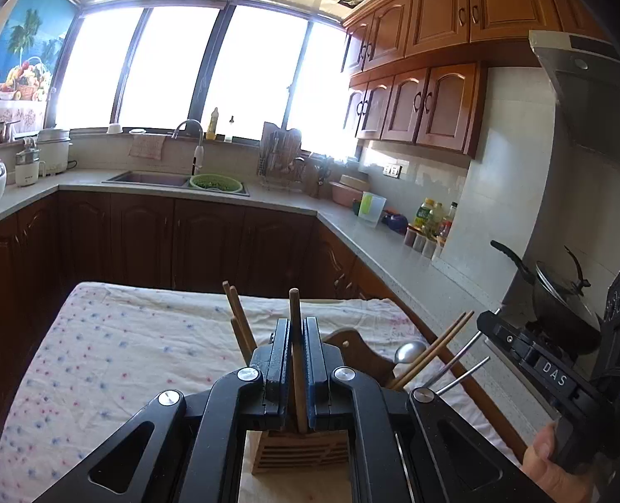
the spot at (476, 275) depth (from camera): 0.75 meters.
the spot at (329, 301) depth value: 0.60 meters.
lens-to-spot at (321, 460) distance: 0.21 meters.
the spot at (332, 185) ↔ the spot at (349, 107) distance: 0.59 meters.
